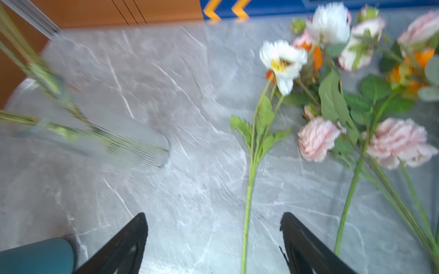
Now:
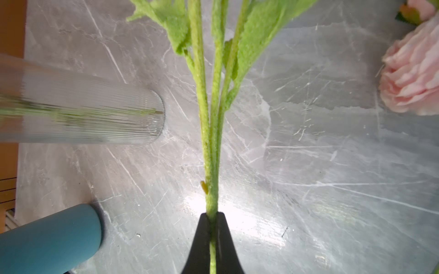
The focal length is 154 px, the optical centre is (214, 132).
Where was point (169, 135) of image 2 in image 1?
[171, 168]
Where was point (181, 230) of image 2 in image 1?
[171, 254]
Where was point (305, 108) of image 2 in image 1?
[265, 156]
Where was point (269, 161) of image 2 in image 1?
[245, 188]
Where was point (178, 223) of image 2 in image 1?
[169, 247]
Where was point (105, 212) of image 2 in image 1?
[82, 246]
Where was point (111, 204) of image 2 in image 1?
[94, 236]
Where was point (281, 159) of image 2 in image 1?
[253, 187]
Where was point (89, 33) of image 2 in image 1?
[108, 85]
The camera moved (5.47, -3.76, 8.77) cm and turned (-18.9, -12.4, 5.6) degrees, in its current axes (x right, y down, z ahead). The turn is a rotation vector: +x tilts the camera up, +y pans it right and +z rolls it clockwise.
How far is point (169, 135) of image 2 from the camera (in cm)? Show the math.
Match in image 1: (171, 168)
Lens distortion: small
With the camera's turn undone = (171, 168) rotated by (18.9, 12.4, -5.6) degrees = (207, 118)
Parallax in x = 207 − 169 = 38 px
Pixels from centre = 207 − 214 = -7 px
Depth = (focal length × move right − pixels from centre × move ahead) / parallax = (154 × 5.47 − (-7) × 8.77) / 38 = (842.38 − (-61.39)) / 38 = 903.77 / 38 = 23.8 cm
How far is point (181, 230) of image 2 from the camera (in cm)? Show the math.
Match in image 1: (171, 254)
Lens distortion: small, but non-square pixels can throw off triangulation
Depth ≈ 23.0 cm
